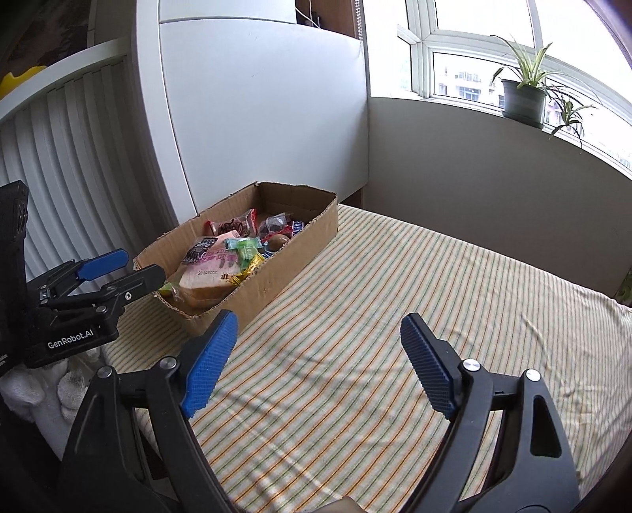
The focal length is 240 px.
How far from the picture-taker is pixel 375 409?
0.526ft

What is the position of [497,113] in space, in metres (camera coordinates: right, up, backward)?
(0.511, 0.381, -0.463)

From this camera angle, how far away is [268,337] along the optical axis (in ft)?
0.745

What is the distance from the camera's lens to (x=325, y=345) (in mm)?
216

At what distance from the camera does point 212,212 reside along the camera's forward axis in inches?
13.52

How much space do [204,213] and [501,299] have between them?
0.421 metres

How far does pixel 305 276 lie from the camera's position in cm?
29.8

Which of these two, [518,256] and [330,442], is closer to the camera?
[330,442]

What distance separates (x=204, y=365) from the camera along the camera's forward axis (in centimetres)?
7.4

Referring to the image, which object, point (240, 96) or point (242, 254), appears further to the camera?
point (240, 96)

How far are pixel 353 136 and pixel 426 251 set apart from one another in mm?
506

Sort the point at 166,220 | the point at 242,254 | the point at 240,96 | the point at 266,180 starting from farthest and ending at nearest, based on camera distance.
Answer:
the point at 266,180 → the point at 166,220 → the point at 240,96 → the point at 242,254

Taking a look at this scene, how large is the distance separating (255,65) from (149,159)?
0.252m

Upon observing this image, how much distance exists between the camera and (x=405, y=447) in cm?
12.9

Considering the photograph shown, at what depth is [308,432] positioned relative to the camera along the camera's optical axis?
149 mm

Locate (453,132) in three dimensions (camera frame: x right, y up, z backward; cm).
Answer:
(39.3, 33.4, -56.0)

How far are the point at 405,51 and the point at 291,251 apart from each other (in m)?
1.321

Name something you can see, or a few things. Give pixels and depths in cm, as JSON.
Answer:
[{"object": "bagged bread slice", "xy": [205, 282], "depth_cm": 23.7}, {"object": "cardboard box", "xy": [276, 276], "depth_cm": 25.2}, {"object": "striped cloth", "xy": [395, 296], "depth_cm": 25.8}, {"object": "white cabinet", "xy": [256, 118], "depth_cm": 39.9}]
